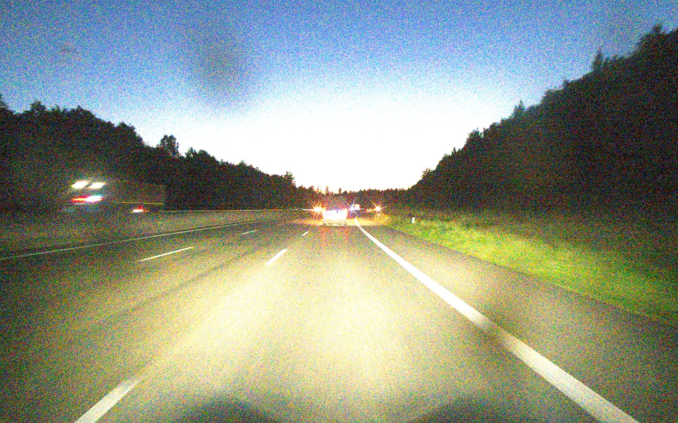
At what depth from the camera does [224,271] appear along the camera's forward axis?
14094mm

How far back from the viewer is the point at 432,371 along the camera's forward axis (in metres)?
5.63

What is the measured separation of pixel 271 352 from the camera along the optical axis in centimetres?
627

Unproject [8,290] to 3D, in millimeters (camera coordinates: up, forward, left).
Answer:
(-1328, 10335, 5797)

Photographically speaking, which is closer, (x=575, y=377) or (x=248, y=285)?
(x=575, y=377)

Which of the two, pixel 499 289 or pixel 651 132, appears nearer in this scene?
pixel 499 289

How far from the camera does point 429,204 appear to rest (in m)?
65.8

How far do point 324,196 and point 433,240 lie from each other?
1874 cm

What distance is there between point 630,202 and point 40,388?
2089cm

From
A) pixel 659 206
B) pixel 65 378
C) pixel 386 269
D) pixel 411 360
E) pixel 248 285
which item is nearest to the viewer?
pixel 65 378

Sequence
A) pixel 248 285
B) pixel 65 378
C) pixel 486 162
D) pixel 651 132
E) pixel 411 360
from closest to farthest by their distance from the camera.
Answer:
1. pixel 65 378
2. pixel 411 360
3. pixel 248 285
4. pixel 651 132
5. pixel 486 162

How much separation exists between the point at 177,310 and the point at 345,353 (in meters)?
3.53

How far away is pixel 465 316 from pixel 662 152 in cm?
1917

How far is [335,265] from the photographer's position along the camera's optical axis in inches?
631

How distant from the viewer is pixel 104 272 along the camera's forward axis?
43.8 feet

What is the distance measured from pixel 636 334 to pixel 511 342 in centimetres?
184

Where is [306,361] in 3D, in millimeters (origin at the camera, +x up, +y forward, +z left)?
(-1436, 5887, 330)

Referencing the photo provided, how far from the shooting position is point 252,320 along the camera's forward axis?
7.85m

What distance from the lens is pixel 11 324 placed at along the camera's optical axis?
744 cm

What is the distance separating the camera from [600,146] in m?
32.7

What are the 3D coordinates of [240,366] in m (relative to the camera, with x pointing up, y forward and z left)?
(-1.43, 5.70, 0.95)

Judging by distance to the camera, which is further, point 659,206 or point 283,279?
point 659,206

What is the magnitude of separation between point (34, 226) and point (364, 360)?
18.0 m
